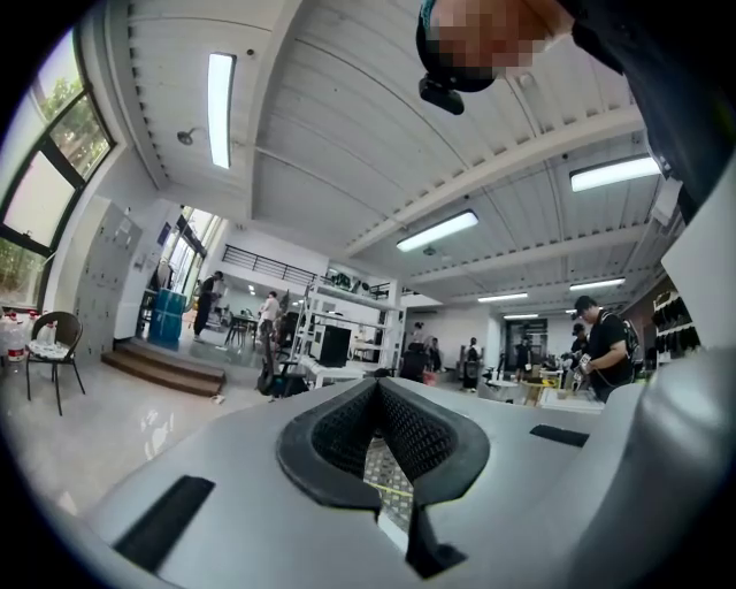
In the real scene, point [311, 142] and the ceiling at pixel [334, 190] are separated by two feet, point to point.
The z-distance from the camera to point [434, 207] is six feet.
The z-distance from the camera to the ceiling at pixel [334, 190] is six feet.
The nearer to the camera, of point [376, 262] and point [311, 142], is point [311, 142].
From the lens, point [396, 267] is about thirteen feet away.
